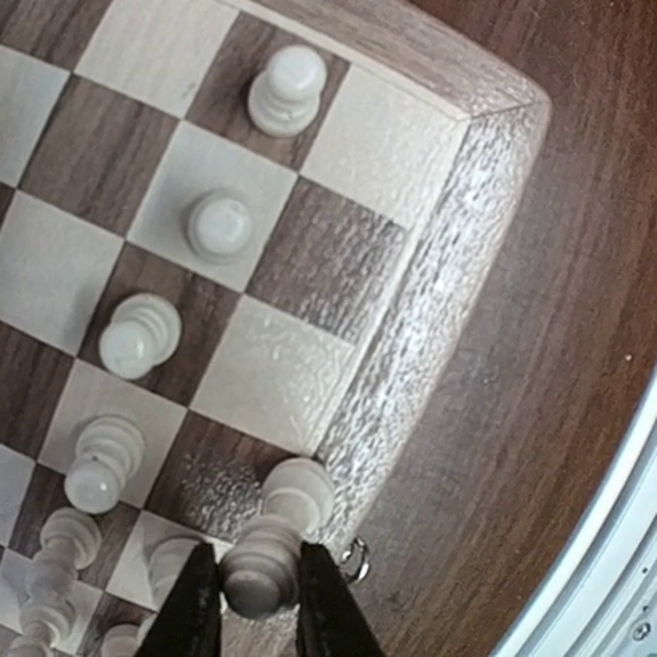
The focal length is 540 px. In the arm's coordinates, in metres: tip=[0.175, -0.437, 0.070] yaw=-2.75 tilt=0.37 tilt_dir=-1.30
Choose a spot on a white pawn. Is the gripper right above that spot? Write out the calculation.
White pawn: at (284, 98)
Spot straight below the gripper: (261, 568)
Error right in the picture ≈ 0.004 m
Error up in the picture ≈ 0.088 m
Picture right, in the arm's axes = (cos(yaw), sin(yaw)) = (cos(-2.75), sin(-2.75)) = (-0.924, -0.382)
Picture up, in the arm's axes = (-sin(yaw), cos(yaw)) = (0.382, -0.924)
Move = error right · picture right + error up · picture up = 0.004 · (-0.924, -0.382) + 0.088 · (0.382, -0.924) = (0.030, -0.083) m
New position = tip + move = (0.175, -0.437) + (0.030, -0.083) = (0.205, -0.520) m
Length of the move = √(0.030² + (-0.083)²) = 0.088 m
Lined up (within 0.02 m)? 0.088 ≥ 0.02, so no
